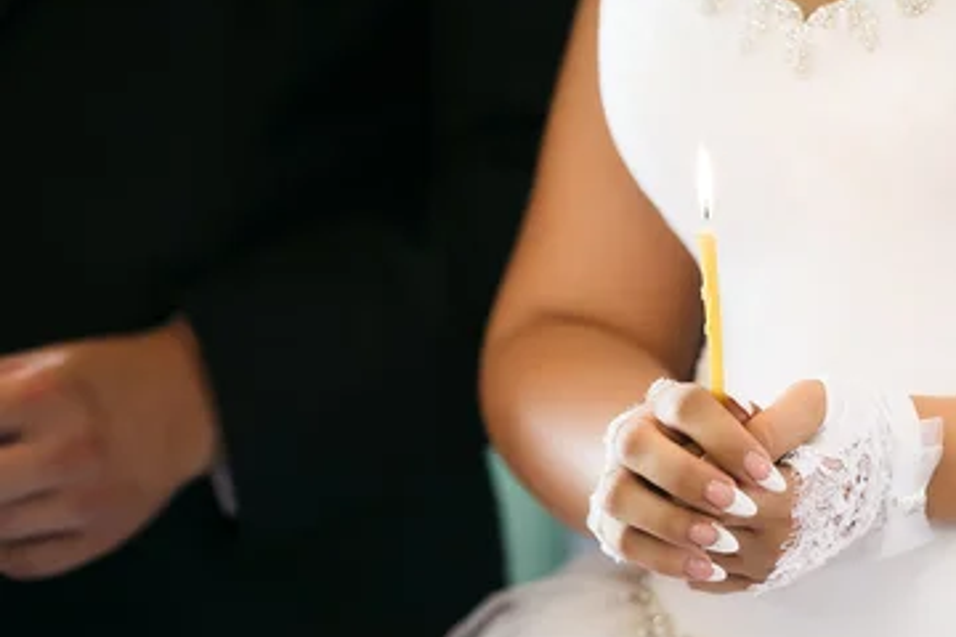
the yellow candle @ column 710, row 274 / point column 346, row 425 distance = 0.62m
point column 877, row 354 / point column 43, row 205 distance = 0.56m
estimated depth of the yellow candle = 1.15m
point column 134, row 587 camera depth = 1.70m
